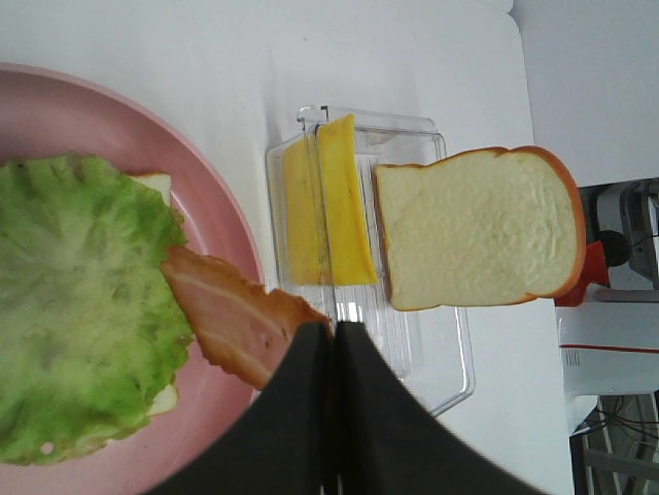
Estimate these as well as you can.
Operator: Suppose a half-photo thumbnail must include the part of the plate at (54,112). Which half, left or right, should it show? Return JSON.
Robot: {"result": "left"}
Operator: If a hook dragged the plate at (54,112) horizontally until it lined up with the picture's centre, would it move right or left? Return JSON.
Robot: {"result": "right"}
